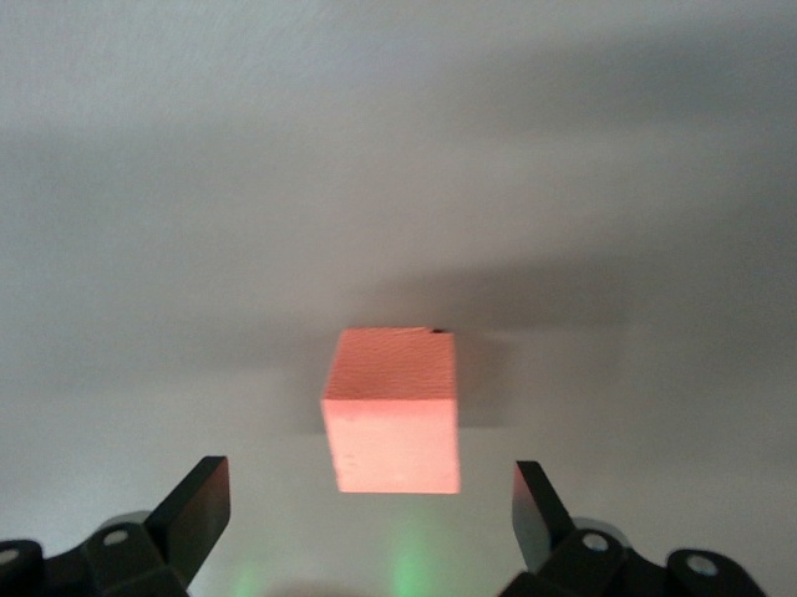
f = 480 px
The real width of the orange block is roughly 6.2 cm.
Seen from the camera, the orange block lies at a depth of 21.7 cm.
